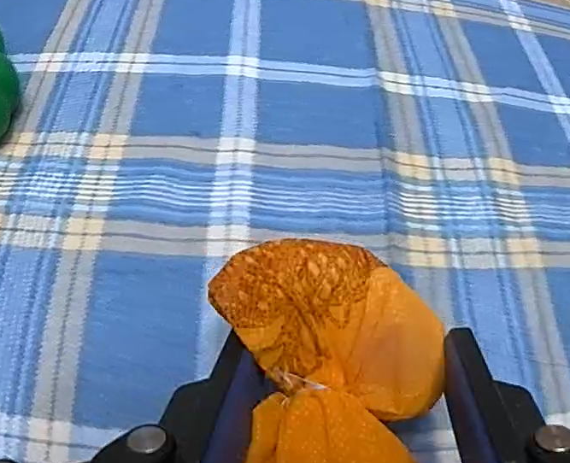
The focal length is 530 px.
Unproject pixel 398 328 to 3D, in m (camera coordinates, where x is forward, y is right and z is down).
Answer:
(0.109, 0.024, 0.021)

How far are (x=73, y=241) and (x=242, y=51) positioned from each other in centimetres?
11.1

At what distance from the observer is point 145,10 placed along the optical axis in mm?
230

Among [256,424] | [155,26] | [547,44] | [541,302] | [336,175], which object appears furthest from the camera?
[547,44]

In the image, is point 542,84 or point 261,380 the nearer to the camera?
point 261,380

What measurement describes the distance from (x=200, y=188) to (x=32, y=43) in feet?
0.388

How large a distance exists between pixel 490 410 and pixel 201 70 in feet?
0.571

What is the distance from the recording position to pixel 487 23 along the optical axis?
256mm

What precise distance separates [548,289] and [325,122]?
104 mm

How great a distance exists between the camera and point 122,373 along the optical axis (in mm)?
140

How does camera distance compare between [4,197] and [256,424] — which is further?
[4,197]

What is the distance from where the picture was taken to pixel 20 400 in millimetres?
132

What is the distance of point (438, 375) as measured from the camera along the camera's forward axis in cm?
10.9

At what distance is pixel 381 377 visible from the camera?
0.109 m

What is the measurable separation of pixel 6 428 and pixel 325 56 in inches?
7.47

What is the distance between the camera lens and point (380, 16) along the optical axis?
24.6 centimetres

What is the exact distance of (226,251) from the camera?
0.540 ft

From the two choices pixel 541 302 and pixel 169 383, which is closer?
pixel 169 383

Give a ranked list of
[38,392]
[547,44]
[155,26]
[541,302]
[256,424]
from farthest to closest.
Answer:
[547,44] > [155,26] > [541,302] > [38,392] > [256,424]

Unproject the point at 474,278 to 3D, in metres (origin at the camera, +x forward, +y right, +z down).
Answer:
(0.167, 0.063, 0.016)

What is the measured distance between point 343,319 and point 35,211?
11.5 centimetres

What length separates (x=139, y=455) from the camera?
75mm

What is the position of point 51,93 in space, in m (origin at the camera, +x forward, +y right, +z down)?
(0.196, -0.097, -0.055)
